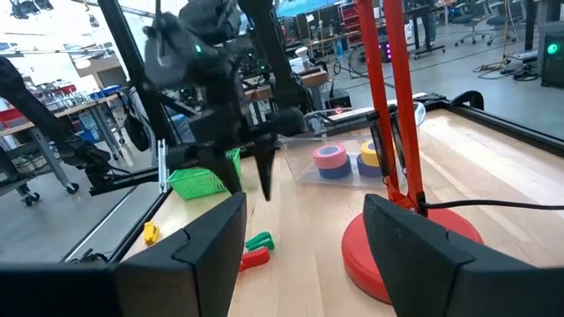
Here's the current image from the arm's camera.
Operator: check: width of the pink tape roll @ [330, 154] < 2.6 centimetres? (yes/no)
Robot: no
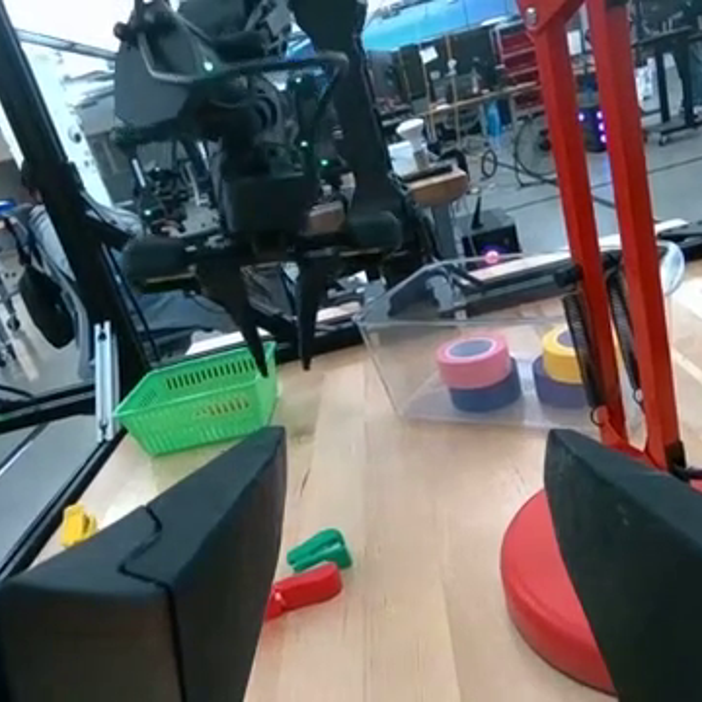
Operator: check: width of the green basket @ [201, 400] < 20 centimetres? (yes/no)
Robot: yes
